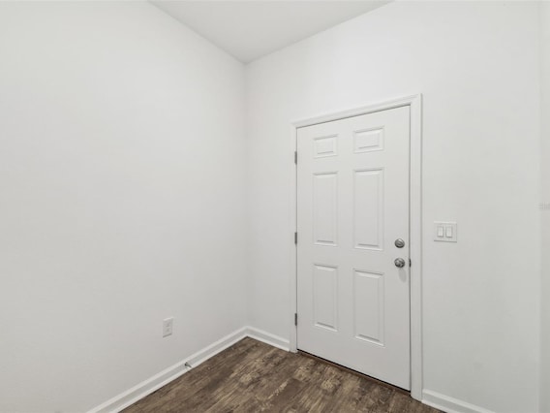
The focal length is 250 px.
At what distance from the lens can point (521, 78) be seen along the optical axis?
1.54 meters

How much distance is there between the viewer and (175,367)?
77.4 inches

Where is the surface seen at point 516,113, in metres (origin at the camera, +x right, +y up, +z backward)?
(1.41, 0.54, -1.56)

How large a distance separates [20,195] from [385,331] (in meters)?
2.47

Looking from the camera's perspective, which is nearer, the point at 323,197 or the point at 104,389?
the point at 104,389

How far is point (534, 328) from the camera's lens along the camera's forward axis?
1.51 m

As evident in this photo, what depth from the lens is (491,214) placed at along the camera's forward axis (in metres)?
1.62

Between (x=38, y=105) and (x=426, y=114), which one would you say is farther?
(x=426, y=114)

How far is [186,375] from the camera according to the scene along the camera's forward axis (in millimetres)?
1987

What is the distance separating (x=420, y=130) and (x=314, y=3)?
1234 mm

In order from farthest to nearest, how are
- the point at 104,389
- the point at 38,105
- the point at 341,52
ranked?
the point at 341,52
the point at 104,389
the point at 38,105

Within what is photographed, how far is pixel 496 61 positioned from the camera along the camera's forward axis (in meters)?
1.61

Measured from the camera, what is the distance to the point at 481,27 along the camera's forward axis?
1.64 meters

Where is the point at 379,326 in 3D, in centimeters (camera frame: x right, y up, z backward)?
(79, -91, -198)

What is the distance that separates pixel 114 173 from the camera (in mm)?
1649

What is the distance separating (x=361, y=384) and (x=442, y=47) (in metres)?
2.44

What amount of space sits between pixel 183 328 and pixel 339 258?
1414 millimetres

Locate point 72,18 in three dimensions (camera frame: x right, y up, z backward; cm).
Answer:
(-120, 111, -144)

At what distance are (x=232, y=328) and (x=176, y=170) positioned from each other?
1.64 m

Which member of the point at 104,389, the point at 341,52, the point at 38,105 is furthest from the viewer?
the point at 341,52

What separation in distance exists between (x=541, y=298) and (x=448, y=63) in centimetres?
151

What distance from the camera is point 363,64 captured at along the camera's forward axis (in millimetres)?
2046
